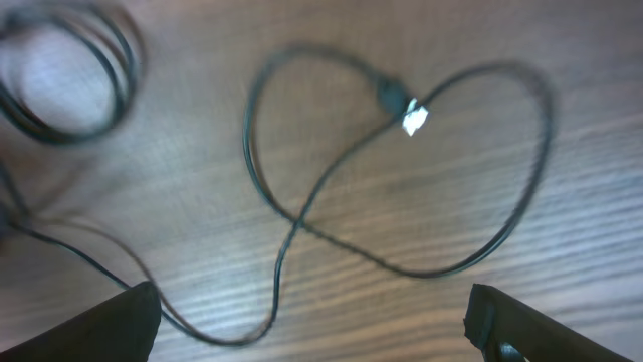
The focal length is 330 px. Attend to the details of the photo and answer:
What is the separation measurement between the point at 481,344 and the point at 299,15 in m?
0.17

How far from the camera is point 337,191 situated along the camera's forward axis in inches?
7.95

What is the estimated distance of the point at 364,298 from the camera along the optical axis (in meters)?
0.22

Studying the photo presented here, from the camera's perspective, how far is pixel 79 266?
0.23 metres

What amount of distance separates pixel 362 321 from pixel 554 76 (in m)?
0.19

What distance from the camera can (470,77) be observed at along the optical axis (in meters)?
0.18

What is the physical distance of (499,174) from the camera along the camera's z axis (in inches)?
7.66

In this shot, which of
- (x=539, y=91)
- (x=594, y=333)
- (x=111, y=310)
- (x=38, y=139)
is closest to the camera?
(x=111, y=310)

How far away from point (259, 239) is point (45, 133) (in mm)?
148

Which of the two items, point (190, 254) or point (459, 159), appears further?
point (190, 254)

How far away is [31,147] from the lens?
0.664 feet

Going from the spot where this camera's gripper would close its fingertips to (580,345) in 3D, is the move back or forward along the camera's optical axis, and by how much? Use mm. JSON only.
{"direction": "back", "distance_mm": 34}

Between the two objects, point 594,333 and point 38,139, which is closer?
point 38,139

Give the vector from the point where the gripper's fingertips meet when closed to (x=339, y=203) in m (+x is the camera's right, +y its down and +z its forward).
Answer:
(0.013, -0.020, 0.110)

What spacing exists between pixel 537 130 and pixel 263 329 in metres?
0.22

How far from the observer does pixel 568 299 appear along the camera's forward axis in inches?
8.55

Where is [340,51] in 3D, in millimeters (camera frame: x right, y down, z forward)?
(12, -70, 179)

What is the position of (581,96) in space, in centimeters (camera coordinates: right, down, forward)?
(14.6, -4.7, 18.0)

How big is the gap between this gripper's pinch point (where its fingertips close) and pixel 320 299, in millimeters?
139

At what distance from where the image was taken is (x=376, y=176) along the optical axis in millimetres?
198

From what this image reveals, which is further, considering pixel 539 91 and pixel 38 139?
pixel 38 139

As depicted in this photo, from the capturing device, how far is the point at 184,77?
0.612 ft

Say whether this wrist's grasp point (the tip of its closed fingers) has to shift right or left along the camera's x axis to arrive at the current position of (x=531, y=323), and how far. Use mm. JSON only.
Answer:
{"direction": "right", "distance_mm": 47}

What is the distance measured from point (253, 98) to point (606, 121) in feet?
0.66

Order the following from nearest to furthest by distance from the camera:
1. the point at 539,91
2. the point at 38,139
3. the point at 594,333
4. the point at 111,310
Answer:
the point at 111,310, the point at 539,91, the point at 38,139, the point at 594,333

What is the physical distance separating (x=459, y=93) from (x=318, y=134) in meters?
0.08

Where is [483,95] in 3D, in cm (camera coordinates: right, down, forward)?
(9.3, -4.8, 18.2)
